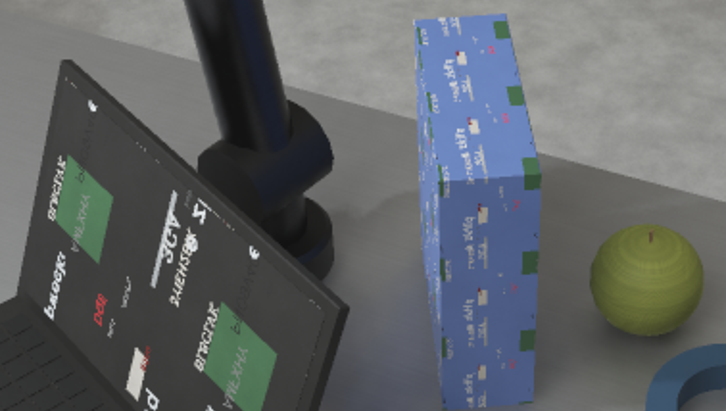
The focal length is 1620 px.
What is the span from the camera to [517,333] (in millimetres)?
1028

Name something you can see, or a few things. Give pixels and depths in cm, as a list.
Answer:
- laptop [58, 385]: 109.0 cm

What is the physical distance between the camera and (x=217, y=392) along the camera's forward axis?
987 mm

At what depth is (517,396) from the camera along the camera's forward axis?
42.05 inches

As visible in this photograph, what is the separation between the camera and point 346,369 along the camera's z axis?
110.6 centimetres

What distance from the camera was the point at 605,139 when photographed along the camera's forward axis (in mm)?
2635

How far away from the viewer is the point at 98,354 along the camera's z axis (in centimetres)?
108.5
